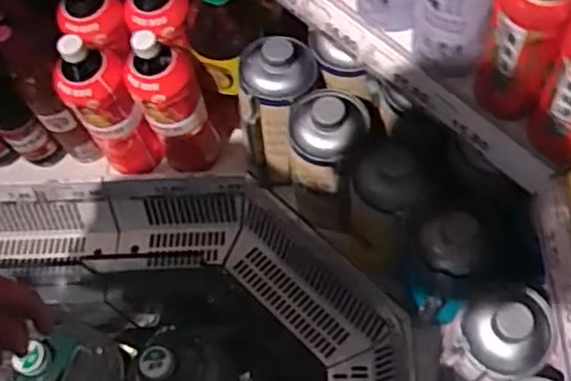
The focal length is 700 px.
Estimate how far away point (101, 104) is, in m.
0.959
